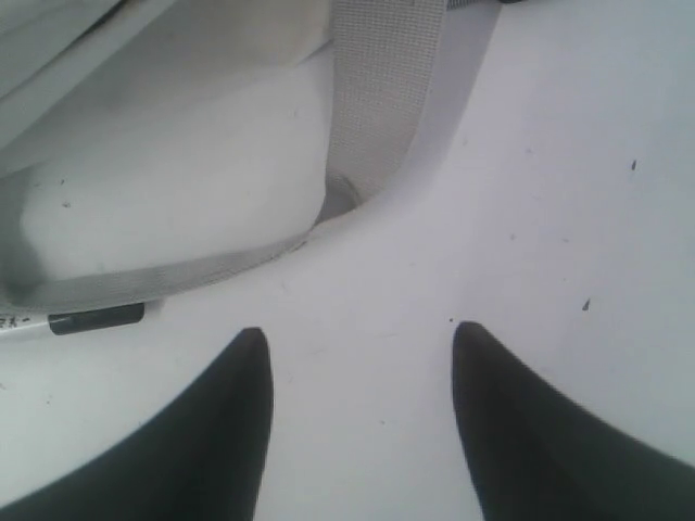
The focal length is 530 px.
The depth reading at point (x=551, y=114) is 21.3 centimetres.
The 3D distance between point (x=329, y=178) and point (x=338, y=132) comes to 1.9 centimetres.
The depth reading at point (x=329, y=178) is 22.1 centimetres.
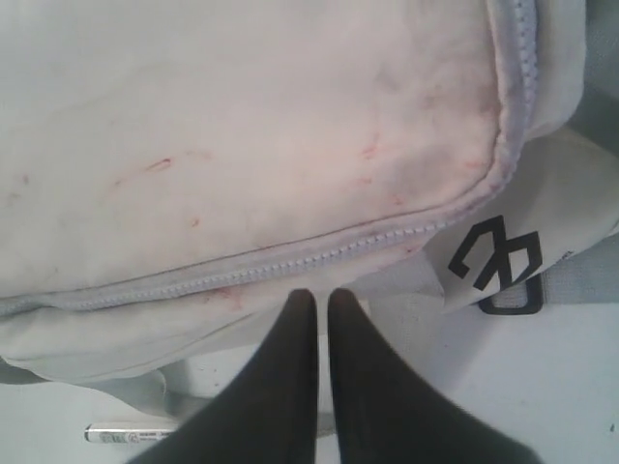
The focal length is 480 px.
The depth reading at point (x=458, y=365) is 26.0 centimetres.
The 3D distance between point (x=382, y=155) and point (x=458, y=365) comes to 17.0 centimetres.
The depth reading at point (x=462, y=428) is 6.2 centimetres.
